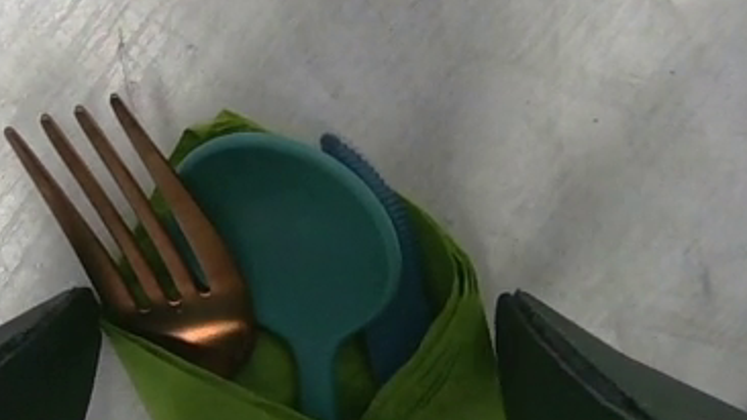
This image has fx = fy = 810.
Query: Is the teal spoon at (x=311, y=237) within 3.4 centimetres of the axis the gripper points along? (yes/no)
Result: yes
Query: Could you check whether the copper fork at (x=201, y=323) is right or left of the gripper in this image?
Result: left
Query: is the teal spoon at (x=311, y=237) down or up from the copper fork at (x=201, y=323) in the photo? one word answer
Result: up
